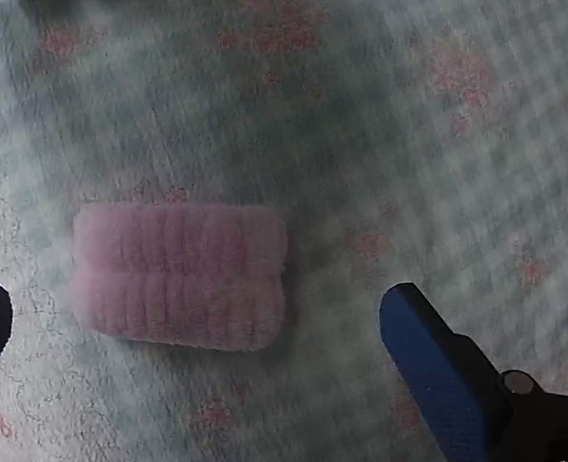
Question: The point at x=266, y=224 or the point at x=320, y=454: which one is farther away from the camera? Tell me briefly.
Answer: The point at x=320, y=454 lies farther out.

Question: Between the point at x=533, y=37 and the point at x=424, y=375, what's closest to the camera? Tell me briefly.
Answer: The closer one is the point at x=424, y=375.

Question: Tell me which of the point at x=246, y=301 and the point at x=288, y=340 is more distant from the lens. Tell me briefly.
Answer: The point at x=288, y=340 is the farther one.

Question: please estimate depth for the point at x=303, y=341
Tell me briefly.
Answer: Looks like 18.5cm.

